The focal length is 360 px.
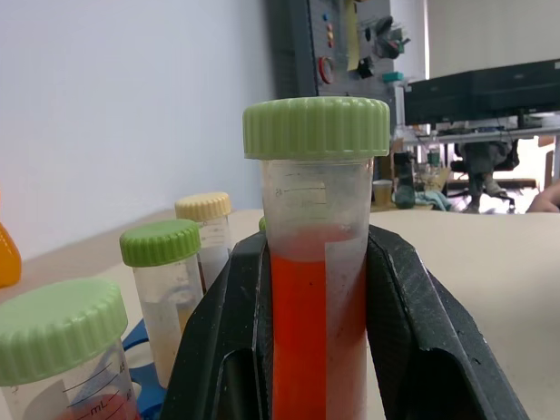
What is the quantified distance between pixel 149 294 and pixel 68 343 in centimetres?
7.1

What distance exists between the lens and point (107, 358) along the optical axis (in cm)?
9.7

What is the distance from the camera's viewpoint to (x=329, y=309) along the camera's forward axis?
0.078 meters

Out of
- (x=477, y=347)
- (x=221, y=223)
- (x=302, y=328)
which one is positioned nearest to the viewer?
(x=477, y=347)

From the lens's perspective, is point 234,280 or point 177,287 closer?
point 234,280

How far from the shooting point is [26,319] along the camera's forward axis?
89 millimetres

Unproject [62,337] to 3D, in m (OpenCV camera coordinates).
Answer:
(-0.053, 0.031, 0.086)

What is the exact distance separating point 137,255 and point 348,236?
106 millimetres

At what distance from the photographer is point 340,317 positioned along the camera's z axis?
7.9 centimetres

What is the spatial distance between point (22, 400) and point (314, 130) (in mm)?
96

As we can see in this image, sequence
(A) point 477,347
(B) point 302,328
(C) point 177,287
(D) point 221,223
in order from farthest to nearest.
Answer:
(D) point 221,223, (C) point 177,287, (B) point 302,328, (A) point 477,347

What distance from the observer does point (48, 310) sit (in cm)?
9.3

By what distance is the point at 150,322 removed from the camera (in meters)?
0.163

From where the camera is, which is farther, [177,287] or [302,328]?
[177,287]

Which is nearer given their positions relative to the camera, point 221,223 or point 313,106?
point 313,106

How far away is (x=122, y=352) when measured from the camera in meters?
0.105

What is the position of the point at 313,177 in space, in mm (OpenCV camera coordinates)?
(7, -7, 73)

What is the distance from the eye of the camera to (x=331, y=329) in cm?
8.0

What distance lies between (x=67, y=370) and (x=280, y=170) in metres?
0.072

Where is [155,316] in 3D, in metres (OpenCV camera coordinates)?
(-0.056, 0.048, 0.161)

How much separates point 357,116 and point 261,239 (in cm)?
3.7

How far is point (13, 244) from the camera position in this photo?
0.466 m
